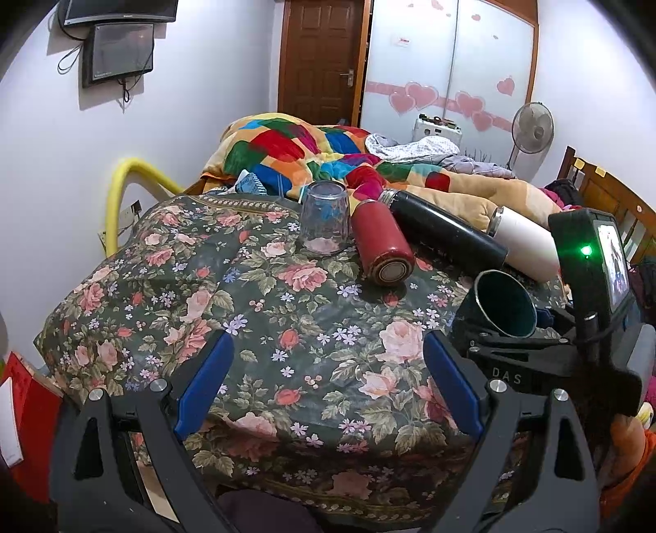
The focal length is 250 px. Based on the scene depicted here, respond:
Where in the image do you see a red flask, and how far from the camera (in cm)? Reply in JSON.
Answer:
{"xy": [381, 245], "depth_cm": 26.4}

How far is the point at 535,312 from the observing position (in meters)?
0.159

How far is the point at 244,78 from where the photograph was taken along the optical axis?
1680mm

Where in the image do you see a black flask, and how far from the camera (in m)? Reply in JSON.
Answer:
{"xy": [445, 237], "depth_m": 0.305}

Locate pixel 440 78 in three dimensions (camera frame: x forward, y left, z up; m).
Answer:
(1.470, -0.894, 1.489)

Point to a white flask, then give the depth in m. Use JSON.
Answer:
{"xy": [527, 245], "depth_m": 0.284}

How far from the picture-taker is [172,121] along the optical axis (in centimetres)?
107.3

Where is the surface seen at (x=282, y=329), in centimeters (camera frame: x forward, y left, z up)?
(24.4, 4.6, -6.5)

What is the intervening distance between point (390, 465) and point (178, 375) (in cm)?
26.9

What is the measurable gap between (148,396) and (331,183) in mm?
306

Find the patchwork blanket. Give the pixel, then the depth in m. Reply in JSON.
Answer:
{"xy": [312, 155], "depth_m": 0.776}

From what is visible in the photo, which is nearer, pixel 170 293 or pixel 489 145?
pixel 170 293

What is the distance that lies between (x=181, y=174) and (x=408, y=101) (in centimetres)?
177.2

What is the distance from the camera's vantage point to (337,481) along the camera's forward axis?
8.96 inches

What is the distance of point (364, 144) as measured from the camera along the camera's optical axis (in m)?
0.970

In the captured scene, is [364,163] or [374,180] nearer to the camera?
[374,180]

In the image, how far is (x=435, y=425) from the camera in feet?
0.568

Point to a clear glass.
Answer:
[325, 224]

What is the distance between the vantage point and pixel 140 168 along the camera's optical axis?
909mm

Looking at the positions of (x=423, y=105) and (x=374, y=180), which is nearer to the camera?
(x=374, y=180)

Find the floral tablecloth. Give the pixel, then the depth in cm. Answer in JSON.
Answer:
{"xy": [263, 312], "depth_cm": 25.8}

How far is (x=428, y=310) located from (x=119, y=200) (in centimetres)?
122.4

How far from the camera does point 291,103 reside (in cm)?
232.1
